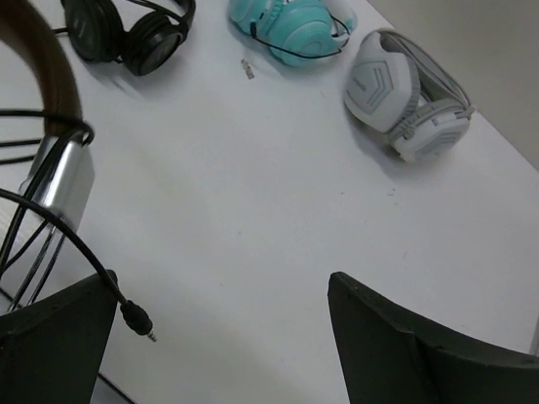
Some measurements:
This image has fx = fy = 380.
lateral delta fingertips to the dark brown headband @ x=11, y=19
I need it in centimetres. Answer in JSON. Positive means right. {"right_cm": -7.8}
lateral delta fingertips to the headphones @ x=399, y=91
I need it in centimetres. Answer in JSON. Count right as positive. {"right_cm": 20.1}
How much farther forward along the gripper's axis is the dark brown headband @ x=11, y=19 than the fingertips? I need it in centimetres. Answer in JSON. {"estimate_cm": 6.9}
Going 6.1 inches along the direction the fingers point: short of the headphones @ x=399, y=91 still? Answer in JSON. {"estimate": true}
